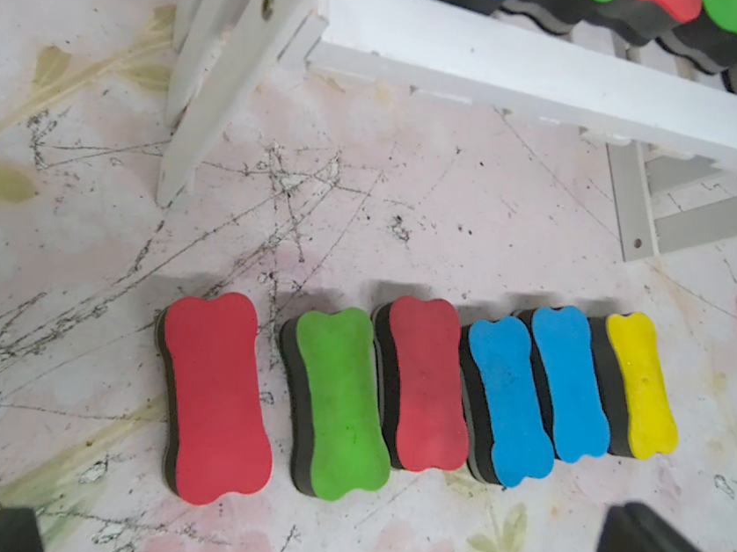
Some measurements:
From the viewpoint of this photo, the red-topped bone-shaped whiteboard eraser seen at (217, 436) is 22.5 cm away.
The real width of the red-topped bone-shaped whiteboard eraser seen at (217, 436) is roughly 3.5 cm.
